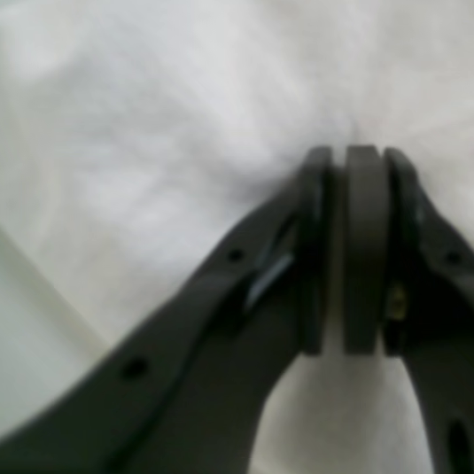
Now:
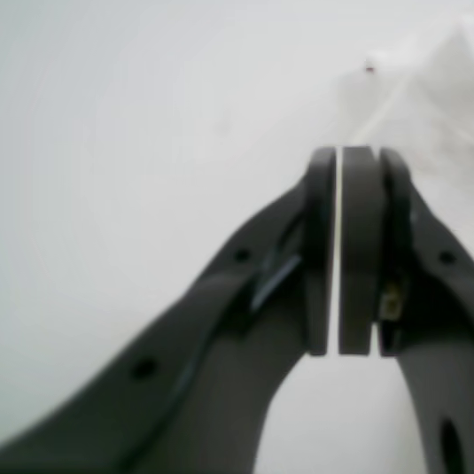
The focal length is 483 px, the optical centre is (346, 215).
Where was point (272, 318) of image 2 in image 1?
on the gripper
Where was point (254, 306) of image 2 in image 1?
on the gripper
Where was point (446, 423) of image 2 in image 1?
on the gripper
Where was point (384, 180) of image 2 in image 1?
on the gripper
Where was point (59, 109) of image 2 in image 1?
out of view
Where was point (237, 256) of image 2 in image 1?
on the gripper
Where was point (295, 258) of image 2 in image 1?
on the gripper
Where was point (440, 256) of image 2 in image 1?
on the gripper
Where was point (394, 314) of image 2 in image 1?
on the gripper
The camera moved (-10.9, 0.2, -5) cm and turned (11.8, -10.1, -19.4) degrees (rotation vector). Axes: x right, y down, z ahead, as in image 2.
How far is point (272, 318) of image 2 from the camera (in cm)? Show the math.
Same point in image 1: it moves with the camera, so can't triangulate
Depth by eye ≈ 8.6 cm
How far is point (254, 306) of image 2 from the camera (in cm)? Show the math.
Same point in image 1: it moves with the camera, so can't triangulate
Depth by eye ≈ 7.9 cm
